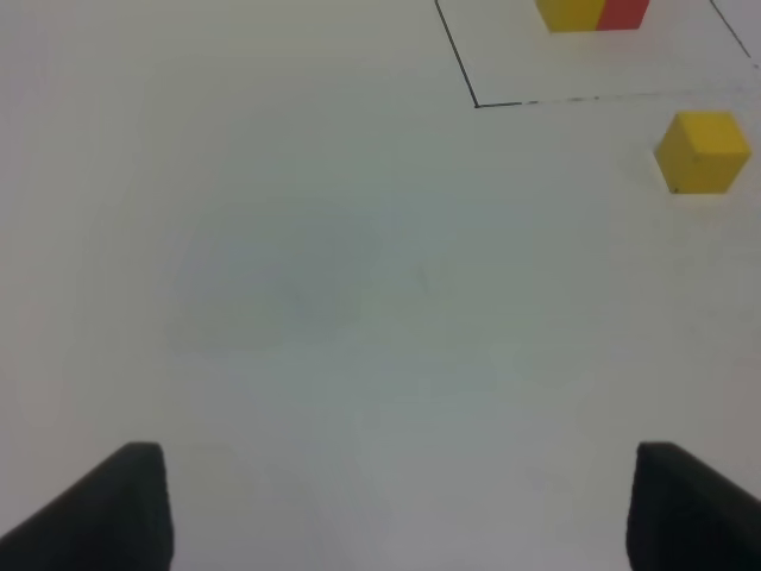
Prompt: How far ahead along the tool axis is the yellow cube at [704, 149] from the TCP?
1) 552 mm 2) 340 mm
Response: 2)

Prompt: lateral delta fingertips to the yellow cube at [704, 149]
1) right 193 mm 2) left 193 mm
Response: 1)

